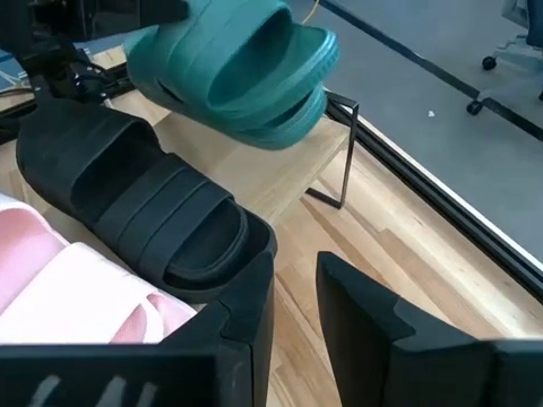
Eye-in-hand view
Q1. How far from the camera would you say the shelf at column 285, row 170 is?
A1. 14.8 inches

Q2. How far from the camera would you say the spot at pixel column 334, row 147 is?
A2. 15.3 inches

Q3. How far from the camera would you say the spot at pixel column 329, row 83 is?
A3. 84.0 inches

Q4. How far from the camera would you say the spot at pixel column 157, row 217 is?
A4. 11.1 inches

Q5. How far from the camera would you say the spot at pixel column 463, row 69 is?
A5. 83.2 inches

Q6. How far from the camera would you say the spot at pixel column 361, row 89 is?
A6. 81.6 inches

